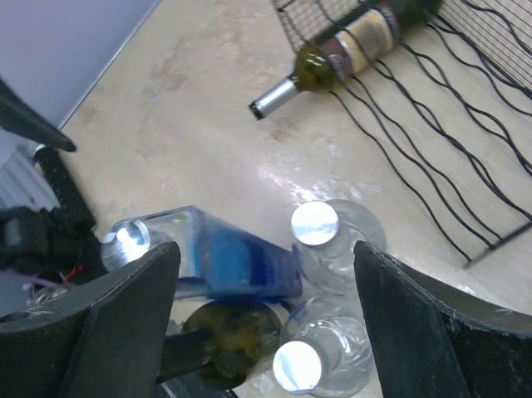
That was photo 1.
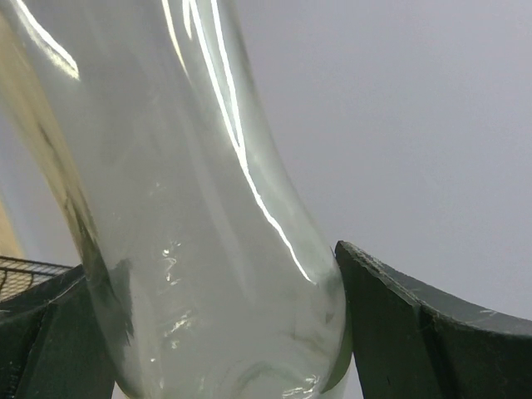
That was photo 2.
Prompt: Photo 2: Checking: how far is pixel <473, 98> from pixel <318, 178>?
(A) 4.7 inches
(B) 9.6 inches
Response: (B) 9.6 inches

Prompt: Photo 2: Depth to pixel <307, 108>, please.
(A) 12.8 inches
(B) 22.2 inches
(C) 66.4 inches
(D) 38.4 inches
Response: (B) 22.2 inches

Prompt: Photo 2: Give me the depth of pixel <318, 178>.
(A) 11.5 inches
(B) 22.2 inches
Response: (B) 22.2 inches

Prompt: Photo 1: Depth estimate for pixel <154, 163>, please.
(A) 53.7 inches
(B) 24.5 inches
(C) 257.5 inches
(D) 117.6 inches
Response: (B) 24.5 inches

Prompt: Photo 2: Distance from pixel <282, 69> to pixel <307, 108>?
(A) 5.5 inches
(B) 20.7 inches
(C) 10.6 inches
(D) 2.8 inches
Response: (D) 2.8 inches

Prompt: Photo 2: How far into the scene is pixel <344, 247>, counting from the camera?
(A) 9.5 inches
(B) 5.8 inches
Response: (B) 5.8 inches

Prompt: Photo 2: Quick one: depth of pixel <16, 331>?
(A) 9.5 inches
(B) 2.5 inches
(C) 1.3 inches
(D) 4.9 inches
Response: (B) 2.5 inches

